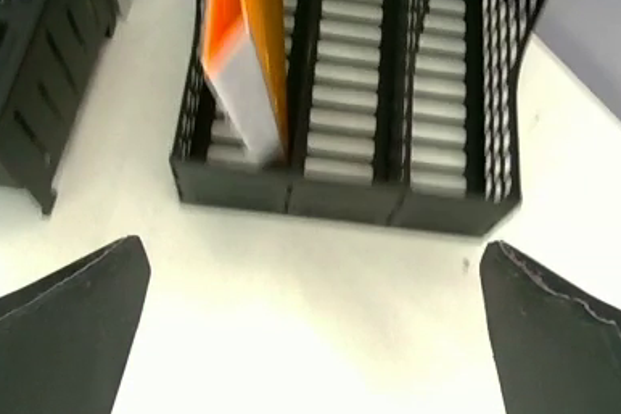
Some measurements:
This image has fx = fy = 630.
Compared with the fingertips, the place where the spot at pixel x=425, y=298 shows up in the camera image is lower.
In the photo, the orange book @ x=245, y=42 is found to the left of the gripper.
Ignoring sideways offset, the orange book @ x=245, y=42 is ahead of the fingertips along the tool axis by 17.4 cm.
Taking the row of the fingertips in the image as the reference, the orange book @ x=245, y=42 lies above it.
